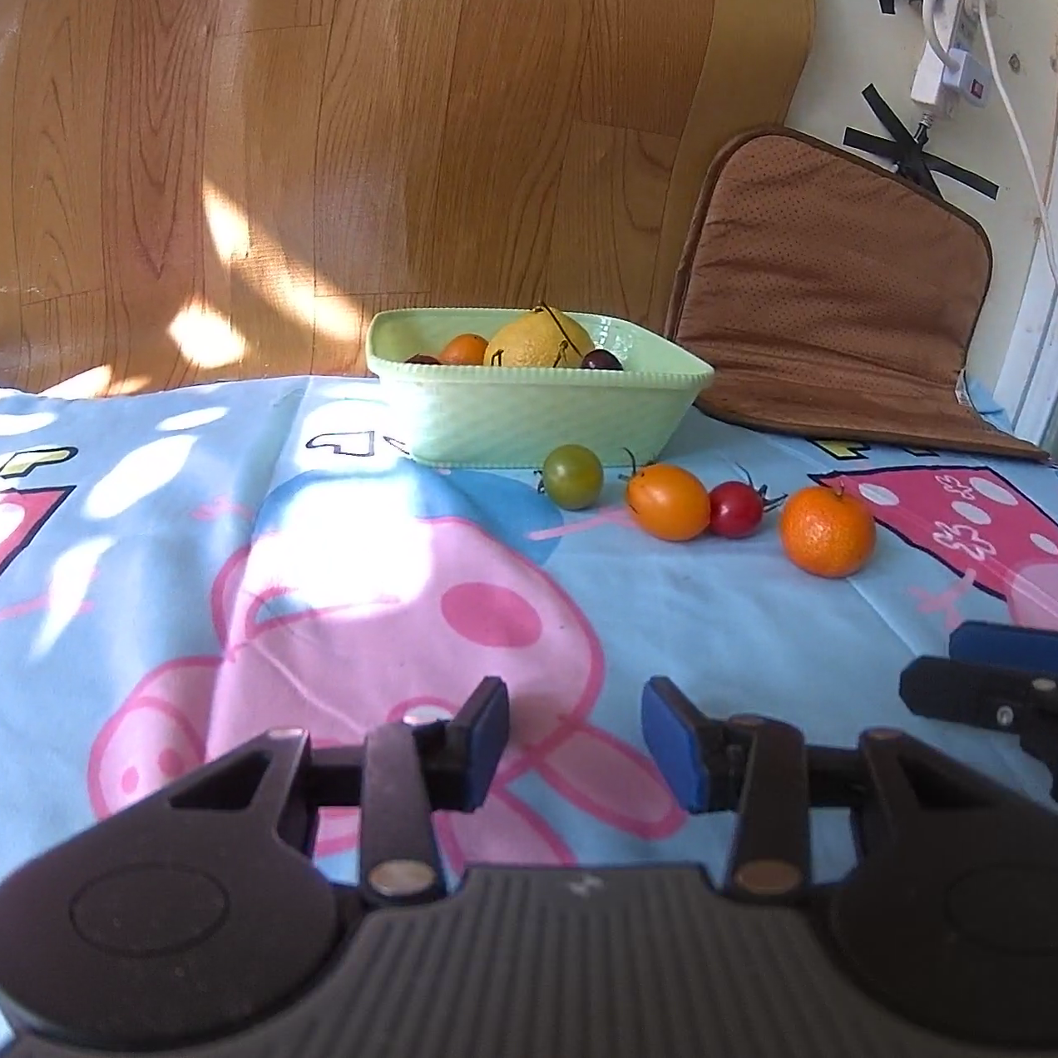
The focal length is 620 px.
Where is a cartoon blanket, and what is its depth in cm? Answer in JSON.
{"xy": [137, 586], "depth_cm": 18.1}
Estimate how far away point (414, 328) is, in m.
0.389
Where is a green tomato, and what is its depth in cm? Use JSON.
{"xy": [571, 470], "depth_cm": 26.0}
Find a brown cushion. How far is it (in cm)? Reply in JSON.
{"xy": [830, 289], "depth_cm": 50.0}
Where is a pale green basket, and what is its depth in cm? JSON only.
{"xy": [475, 417], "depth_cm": 27.5}
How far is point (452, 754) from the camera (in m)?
0.102
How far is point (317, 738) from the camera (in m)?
0.151
